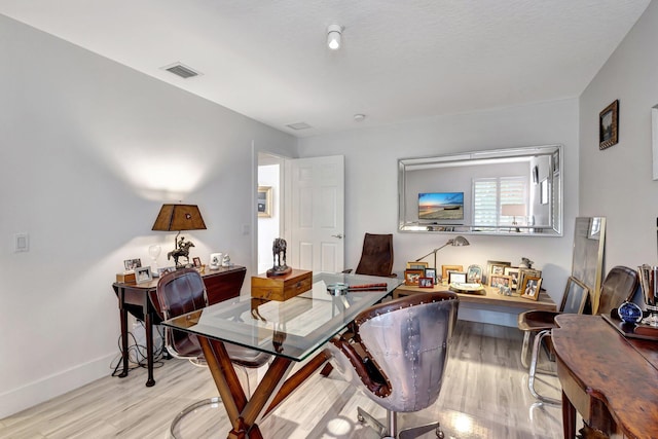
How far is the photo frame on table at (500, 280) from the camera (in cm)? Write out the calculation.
Endpoints: (489, 281), (511, 282)
Actual size ≈ 22.6 cm
Size in pixels = √((511 - 489)² + (282 - 281)²) = 22 px
Focal length ≈ 320 px
Depth = focal length × actual size / size in pixels = 320 × 22.6 / 22 = 328.7 cm
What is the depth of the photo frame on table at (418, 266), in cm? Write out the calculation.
Endpoints: (406, 265), (428, 265)
Actual size ≈ 25.6 cm
Size in pixels = 428 - 406 = 22 px
Depth = focal length × actual size / size in pixels = 320 × 25.6 / 22 = 372.4 cm
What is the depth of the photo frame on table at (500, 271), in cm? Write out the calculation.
Endpoints: (486, 266), (511, 266)
Actual size ≈ 27.0 cm
Size in pixels = 511 - 486 = 25 px
Depth = focal length × actual size / size in pixels = 320 × 27.0 / 25 = 345.6 cm
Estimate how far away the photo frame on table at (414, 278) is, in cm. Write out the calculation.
Endpoints: (404, 276), (424, 276)
Actual size ≈ 22.2 cm
Size in pixels = 424 - 404 = 20 px
Depth = focal length × actual size / size in pixels = 320 × 22.2 / 20 = 355.2 cm
